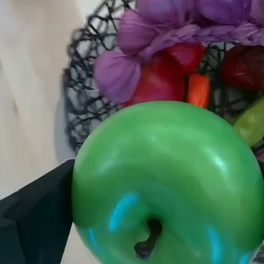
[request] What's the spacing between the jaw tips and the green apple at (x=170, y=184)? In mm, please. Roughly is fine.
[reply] 34 millimeters
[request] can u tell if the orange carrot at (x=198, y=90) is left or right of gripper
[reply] right
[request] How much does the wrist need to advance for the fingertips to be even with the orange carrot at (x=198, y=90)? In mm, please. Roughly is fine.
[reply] 171 millimeters
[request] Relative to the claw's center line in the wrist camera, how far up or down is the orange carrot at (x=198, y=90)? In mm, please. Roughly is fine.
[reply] 4 millimeters up
